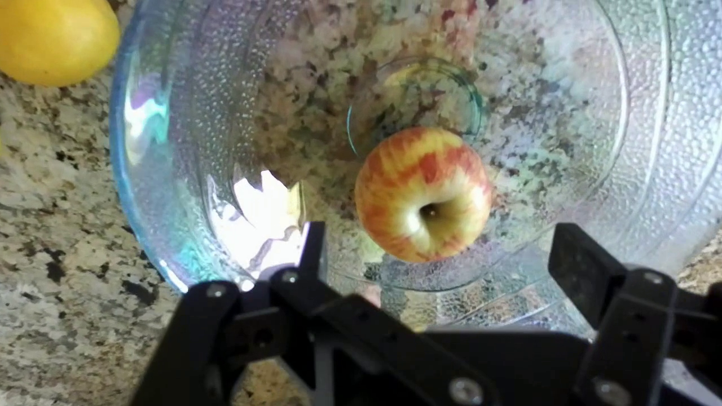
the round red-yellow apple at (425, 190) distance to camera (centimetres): 22.6
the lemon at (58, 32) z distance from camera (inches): 7.6
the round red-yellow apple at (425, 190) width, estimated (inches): 3.0
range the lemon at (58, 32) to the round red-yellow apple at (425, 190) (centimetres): 19.3
